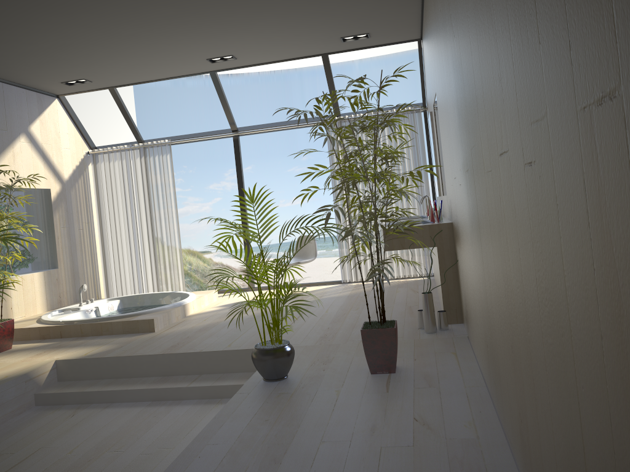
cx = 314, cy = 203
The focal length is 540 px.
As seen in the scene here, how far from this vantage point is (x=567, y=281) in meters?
1.00

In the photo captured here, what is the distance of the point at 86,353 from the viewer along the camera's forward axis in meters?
4.45

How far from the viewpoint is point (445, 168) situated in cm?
435

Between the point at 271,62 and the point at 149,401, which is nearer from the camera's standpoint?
the point at 149,401

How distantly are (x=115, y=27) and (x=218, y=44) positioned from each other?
109 cm

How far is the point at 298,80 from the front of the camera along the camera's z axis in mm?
17411

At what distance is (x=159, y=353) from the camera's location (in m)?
4.19

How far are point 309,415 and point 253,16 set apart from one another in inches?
140

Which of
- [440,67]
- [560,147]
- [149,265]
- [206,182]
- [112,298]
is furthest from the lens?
[206,182]

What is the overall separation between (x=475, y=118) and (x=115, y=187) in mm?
6259

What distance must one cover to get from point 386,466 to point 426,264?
4.72 meters

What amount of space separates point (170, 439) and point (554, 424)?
2520 millimetres

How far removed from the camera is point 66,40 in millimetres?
4993

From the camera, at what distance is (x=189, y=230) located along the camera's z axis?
1670cm

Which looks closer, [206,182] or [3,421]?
[3,421]

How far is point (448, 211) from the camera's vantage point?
4560 millimetres

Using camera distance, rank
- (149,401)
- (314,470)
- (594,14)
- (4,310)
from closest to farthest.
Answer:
(594,14), (314,470), (149,401), (4,310)

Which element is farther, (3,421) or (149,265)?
(149,265)

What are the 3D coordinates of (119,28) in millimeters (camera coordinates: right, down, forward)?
(-1731, -1550, 4825)

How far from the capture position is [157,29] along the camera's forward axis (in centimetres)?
494

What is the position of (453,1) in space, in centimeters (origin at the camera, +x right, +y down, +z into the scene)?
(62, -91, 245)

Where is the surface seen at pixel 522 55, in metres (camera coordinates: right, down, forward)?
(0.45, -0.32, 1.17)

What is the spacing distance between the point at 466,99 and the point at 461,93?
7.3 inches
